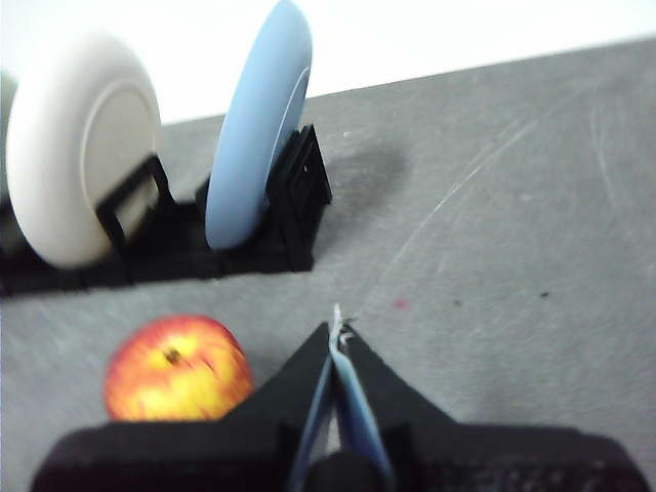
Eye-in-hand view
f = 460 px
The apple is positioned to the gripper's left.
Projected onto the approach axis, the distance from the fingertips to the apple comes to 7.3 cm.
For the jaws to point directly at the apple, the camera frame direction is down.
